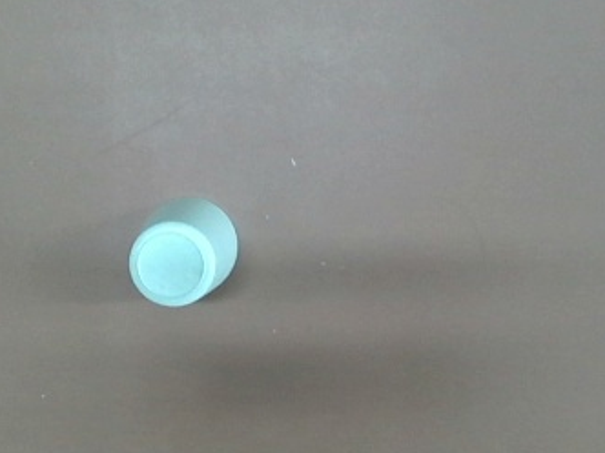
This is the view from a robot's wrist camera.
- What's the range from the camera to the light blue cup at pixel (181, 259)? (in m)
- The depth is 0.452 m.
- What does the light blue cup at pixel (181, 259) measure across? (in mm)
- I'd say 63 mm.
